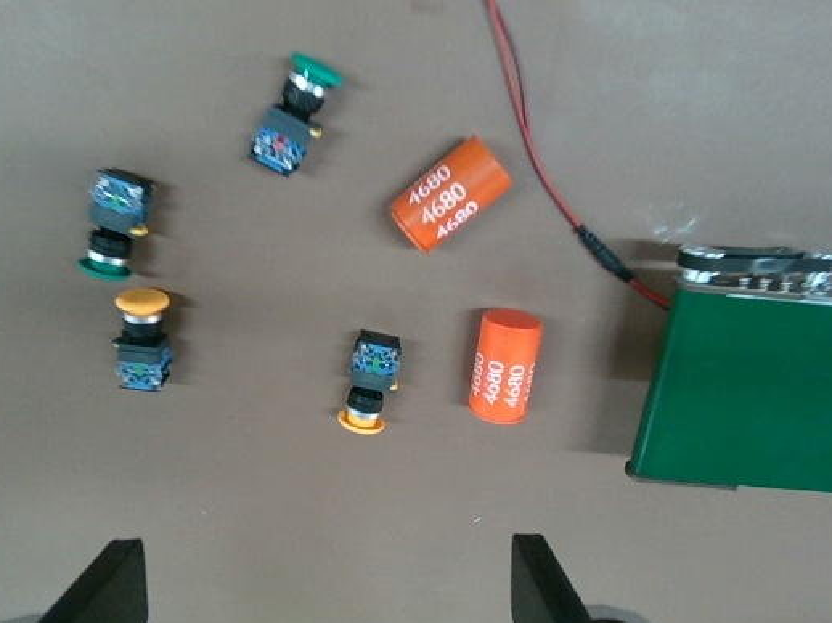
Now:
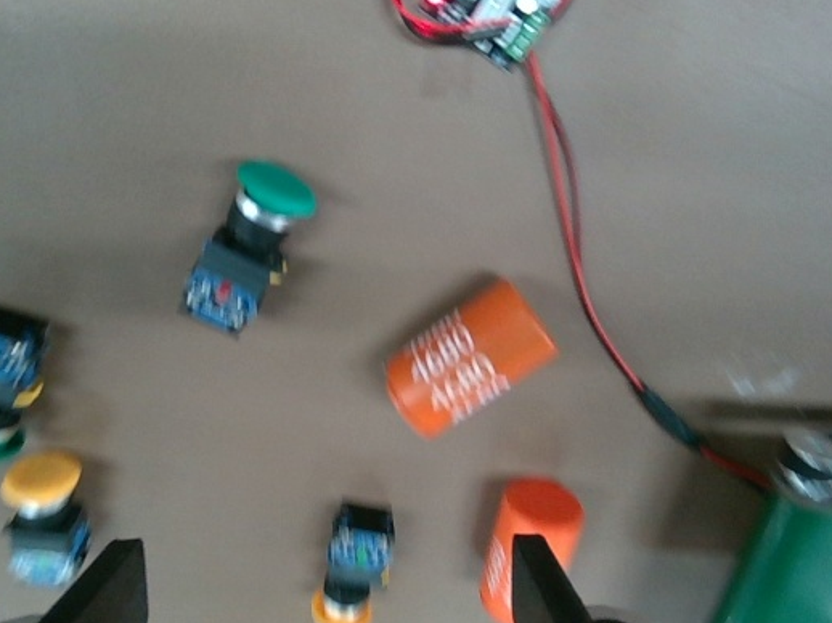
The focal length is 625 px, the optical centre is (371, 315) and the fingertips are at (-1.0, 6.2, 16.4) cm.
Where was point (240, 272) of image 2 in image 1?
[290, 128]
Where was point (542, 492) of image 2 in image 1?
[513, 314]
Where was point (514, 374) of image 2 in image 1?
[481, 199]
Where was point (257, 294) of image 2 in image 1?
[302, 146]
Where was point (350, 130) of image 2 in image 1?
[364, 35]
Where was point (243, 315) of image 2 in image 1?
[293, 159]
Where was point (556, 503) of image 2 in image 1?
[525, 319]
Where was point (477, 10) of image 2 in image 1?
out of view
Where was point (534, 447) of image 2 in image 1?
[504, 282]
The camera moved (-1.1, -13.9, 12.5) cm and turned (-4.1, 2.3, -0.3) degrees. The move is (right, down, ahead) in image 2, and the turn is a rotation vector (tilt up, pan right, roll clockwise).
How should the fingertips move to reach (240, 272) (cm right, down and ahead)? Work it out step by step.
Same point in image 1: (290, 128)
Lens distortion: small
Corrected for the turn = (290, 128) rotated by (4.1, -2.3, 0.3) degrees = (263, 76)
Shift in y = 76 - 272 = -196 px
Pixels from centre = 76 - 315 = -239 px
Depth = (focal length * move down - pixels from centre * move ahead) / shift = (625 * (-13.9) - (-239) * 12.5) / (-196) = (-8687.5 - (-2987.5)) / (-196) = -5700 / (-196) = 29.1 cm
Right of the camera = (x - centre x) * depth / focal length = (240 - 371) * 29.1 / 625 = -6.1 cm
Down from the camera = (y - centre y) * depth / focal length = (272 - 315) * 29.1 / 625 = -2.0 cm
From the fingertips = (right, down, depth) - fingertips = (-6.1, -2.0, 29.1) - (-1.0, 6.2, 16.4) = (-5.1, -8.2, 12.7) cm
Between the fingers? no
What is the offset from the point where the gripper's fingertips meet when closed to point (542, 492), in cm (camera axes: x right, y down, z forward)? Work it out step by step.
Same point in image 1: (513, 314)
Lens distortion: small
Corrected for the turn = (513, 314) rotated by (4.1, -2.3, 0.3) degrees = (487, 270)
Shift in y = 270 - 492 = -222 px
Pixels from centre = 270 - 315 = -45 px
Depth = (focal length * move down - pixels from centre * move ahead) / shift = (625 * (-13.9) - (-45) * 12.5) / (-222) = (-8687.5 - (-562.5)) / (-222) = -8125 / (-222) = 36.6 cm
Right of the camera = (x - centre x) * depth / focal length = (542 - 371) * 36.6 / 625 = 10.0 cm
Down from the camera = (y - centre y) * depth / focal length = (492 - 315) * 36.6 / 625 = 10.4 cm
From the fingertips = (right, down, depth) - fingertips = (10.0, 10.4, 36.6) - (-1.0, 6.2, 16.4) = (11.0, 4.2, 20.2) cm
Between the fingers? no
